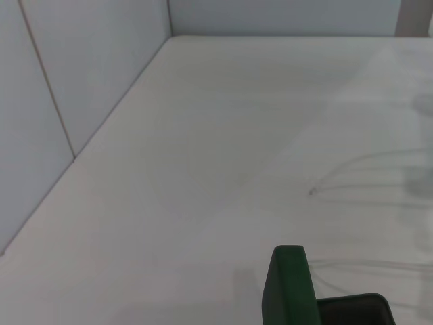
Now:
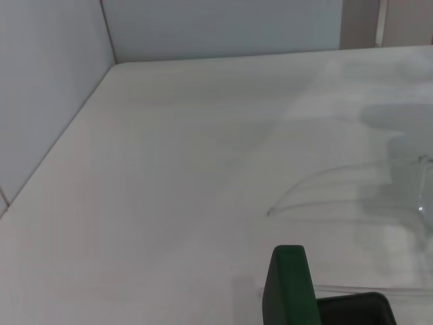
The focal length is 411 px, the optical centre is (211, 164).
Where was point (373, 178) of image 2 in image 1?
[419, 165]
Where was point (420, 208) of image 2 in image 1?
out of view
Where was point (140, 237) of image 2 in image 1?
[193, 198]
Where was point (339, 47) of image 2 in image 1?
[394, 34]
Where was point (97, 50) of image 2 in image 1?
[157, 20]
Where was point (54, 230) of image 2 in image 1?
[116, 183]
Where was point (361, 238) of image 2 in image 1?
[403, 219]
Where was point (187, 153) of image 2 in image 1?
[238, 125]
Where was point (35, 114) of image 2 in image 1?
[101, 76]
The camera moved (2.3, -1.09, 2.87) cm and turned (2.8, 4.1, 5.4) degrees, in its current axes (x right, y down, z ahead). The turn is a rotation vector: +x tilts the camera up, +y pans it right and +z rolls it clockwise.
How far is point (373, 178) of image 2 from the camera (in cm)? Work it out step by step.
Same point in image 1: (419, 165)
Lens distortion: small
Without the rotation = (419, 165) rotated by (-2.8, -4.1, -5.4) degrees = (383, 167)
Parallax in y = 167 - 178 = -11 px
Pixels from centre = 167 - 164 = 3 px
Depth = (focal length * move down - pixels from centre * move ahead) / parallax = (411 * (-1.09) - 3 * 2.87) / (-11) = (-447.99 - 8.61) / (-11) = -456.6 / (-11) = 41.5 cm
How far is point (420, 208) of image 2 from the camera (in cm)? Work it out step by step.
Same point in image 1: out of view, so can't triangulate
Depth ≈ 38.4 cm
